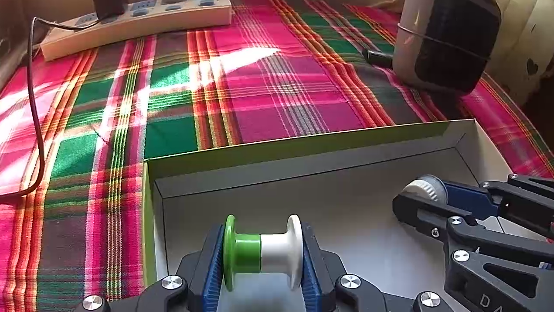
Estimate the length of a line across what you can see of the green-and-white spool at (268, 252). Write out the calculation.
Real size ≈ 3.0 cm
Endpoints: (223, 252), (303, 252)
Apparent size = 303 - 223 = 80 px
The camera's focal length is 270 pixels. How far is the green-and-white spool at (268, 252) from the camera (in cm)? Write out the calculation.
Depth = focal length * real size / apparent size = 270 * 3.0 / 80 = 10.1 cm
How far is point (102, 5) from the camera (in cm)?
24.5
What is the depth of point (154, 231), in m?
0.113
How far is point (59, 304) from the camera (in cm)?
10.1
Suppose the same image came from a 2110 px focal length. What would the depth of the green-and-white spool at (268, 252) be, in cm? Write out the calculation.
Depth = focal length * real size / apparent size = 2110 * 3.0 / 80 = 79.1 cm
